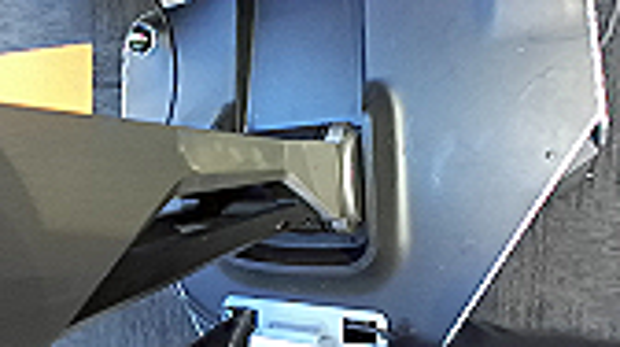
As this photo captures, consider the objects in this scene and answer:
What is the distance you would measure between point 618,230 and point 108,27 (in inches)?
49.09

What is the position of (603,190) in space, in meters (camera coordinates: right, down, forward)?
(0.497, 0.022, 0.525)

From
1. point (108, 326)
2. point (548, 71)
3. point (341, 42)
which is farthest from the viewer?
point (108, 326)

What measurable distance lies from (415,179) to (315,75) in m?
0.205

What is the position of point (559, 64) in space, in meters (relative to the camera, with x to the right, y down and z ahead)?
(0.269, -0.117, 0.334)

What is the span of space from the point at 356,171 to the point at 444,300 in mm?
180

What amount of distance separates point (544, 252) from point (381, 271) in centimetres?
37.1

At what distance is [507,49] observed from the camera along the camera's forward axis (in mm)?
351

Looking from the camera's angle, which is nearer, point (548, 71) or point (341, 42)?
point (548, 71)

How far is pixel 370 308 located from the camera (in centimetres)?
39.8

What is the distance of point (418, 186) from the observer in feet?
1.248

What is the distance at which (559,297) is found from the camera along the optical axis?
561 millimetres

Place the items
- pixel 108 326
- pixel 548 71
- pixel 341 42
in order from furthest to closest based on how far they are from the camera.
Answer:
pixel 108 326 > pixel 341 42 > pixel 548 71

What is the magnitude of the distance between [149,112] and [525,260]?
711 millimetres

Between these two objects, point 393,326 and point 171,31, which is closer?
point 393,326

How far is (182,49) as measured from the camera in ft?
1.713

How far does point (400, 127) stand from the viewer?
389 millimetres

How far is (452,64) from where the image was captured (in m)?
0.371

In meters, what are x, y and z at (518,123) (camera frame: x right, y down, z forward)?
(0.234, -0.057, 0.345)

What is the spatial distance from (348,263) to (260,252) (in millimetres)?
128

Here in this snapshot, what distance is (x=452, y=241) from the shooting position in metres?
0.367

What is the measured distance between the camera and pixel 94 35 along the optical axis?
36.85 inches

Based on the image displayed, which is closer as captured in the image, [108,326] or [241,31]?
[241,31]
